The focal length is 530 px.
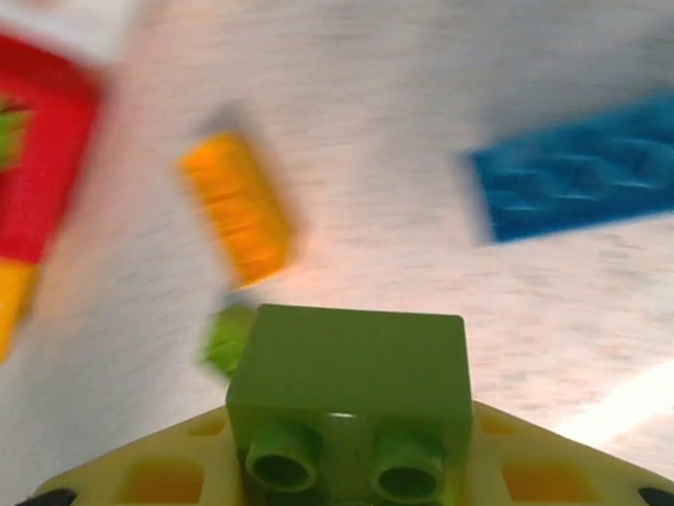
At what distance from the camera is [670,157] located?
0.14 m

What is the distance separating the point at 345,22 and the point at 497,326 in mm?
128

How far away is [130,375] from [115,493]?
308 millimetres

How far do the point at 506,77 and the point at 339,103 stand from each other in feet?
0.21

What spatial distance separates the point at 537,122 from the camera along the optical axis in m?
0.17

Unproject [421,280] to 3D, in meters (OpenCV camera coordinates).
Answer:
(0.034, 0.011, 0.212)

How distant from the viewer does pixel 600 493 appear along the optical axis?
0.202 ft

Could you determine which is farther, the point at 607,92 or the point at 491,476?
the point at 607,92

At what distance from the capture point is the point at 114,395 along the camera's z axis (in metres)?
0.37

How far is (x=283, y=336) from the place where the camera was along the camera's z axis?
75 mm

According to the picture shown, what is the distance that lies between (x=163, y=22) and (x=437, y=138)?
14.2 centimetres

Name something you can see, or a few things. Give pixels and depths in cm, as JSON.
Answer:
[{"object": "blue lego", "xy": [594, 168], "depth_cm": 14.7}, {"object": "green lego", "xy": [351, 395], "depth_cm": 6.6}]

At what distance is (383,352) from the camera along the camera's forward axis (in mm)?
72

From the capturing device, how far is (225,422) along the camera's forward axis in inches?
3.21

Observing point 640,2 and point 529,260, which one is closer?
point 640,2

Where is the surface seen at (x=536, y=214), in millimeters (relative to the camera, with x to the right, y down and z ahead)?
(61, -12, 159)

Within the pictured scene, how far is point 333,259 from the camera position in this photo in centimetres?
23.2

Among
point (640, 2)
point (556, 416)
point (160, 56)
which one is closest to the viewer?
point (640, 2)
